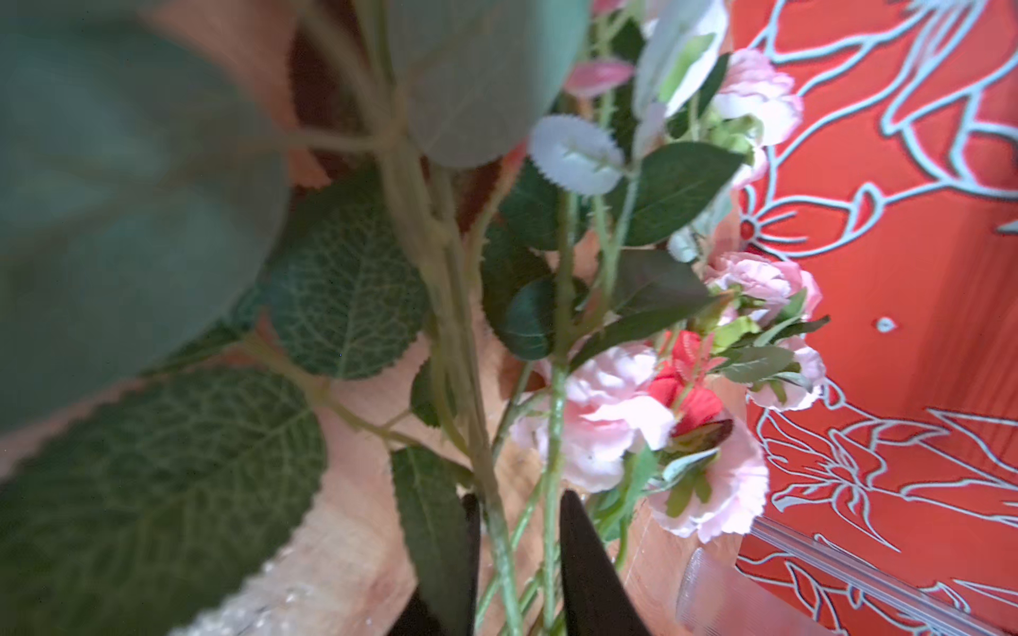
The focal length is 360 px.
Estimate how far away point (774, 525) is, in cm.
76.5
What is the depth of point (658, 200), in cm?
11.1
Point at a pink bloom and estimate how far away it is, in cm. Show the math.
Location: (737, 473)
Endpoints: (675, 534), (763, 457)
Apparent size = √((763 − 675)² + (534 − 457)²) = 117 px
Real size ≈ 6.2 cm
Depth = focal length × real size / apparent size = 360 × 6.2 / 117 = 19.1 cm
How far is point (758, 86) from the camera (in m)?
0.186
